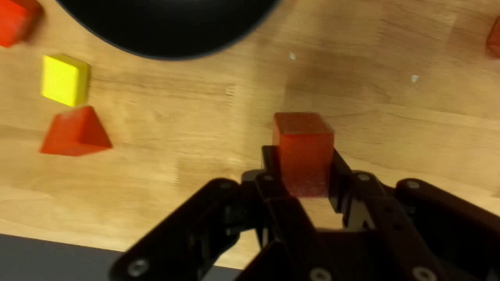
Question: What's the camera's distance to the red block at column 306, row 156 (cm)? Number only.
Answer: 14.6

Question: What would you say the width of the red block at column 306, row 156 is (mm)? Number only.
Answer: 28

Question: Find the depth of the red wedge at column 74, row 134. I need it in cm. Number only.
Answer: 25.2

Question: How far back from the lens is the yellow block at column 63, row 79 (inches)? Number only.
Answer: 9.7

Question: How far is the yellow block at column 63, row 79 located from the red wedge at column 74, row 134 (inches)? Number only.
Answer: 1.9

